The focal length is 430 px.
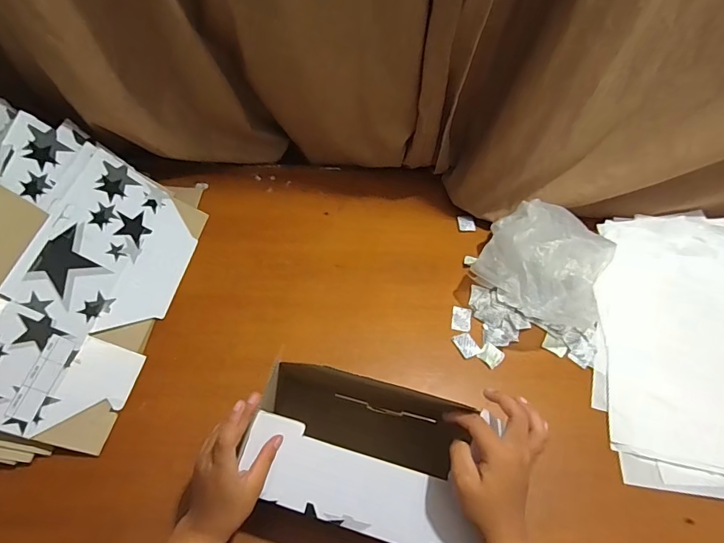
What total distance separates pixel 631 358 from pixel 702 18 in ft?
1.465

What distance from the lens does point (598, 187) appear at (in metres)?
0.731

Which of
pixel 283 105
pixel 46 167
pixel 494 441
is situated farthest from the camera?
pixel 283 105

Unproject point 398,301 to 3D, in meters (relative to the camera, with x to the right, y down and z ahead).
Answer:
(0.058, 0.049, 0.711)

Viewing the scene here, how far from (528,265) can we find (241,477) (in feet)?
1.518

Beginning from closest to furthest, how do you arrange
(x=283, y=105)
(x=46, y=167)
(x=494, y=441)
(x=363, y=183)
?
1. (x=494, y=441)
2. (x=46, y=167)
3. (x=283, y=105)
4. (x=363, y=183)

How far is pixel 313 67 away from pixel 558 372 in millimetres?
587

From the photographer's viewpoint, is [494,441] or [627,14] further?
[627,14]

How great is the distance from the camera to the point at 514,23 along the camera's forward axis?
1.958 feet

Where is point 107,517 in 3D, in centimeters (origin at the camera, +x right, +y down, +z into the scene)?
(-30.9, 29.9, 50.2)

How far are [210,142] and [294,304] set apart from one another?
1.116 feet

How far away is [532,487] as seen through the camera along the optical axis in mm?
583

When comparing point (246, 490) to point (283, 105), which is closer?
point (246, 490)

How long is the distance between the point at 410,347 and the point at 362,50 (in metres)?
0.444

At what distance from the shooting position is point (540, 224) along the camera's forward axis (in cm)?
65.7

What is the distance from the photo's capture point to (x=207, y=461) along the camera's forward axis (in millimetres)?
407

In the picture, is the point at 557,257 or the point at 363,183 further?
the point at 363,183

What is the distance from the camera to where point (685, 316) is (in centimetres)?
68.5

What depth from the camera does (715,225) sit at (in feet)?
2.577

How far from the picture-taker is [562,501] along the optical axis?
0.571m

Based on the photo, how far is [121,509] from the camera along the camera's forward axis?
0.511 meters

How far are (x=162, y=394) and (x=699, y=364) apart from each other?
768 mm

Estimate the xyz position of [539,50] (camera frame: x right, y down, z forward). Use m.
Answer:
(0.222, -0.279, 0.569)
